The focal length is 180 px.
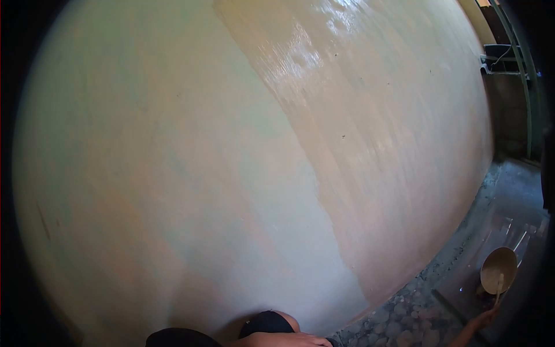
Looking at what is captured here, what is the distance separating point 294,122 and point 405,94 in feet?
0.95

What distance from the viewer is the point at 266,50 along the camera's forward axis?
10.39 inches

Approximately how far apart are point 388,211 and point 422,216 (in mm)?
174

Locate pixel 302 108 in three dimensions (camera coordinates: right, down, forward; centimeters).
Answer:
(3.2, -10.4, 29.2)

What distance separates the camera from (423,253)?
449 millimetres

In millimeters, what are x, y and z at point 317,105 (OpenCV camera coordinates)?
(58, -112, 294)

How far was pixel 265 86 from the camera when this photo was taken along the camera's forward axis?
0.901 ft

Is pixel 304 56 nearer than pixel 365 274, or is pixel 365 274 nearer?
pixel 304 56

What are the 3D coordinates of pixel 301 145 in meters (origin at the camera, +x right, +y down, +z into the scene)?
(0.030, -0.041, 0.303)

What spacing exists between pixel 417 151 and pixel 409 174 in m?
0.06

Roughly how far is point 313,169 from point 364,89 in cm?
19.5

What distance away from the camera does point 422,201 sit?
0.39 meters

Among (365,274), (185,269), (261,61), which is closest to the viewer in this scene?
(261,61)

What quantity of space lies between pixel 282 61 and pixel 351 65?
0.14m

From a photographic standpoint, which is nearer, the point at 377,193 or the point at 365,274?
the point at 377,193

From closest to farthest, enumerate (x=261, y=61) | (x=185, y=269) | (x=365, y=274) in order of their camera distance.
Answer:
(x=261, y=61) < (x=185, y=269) < (x=365, y=274)

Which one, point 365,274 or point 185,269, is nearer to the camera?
point 185,269

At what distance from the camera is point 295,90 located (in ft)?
0.93

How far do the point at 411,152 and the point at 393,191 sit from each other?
0.11m

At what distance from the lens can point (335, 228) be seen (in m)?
0.35

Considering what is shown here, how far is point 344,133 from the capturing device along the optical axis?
31.3 centimetres

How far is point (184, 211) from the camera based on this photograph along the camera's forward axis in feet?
0.91

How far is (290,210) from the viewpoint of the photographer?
323 mm
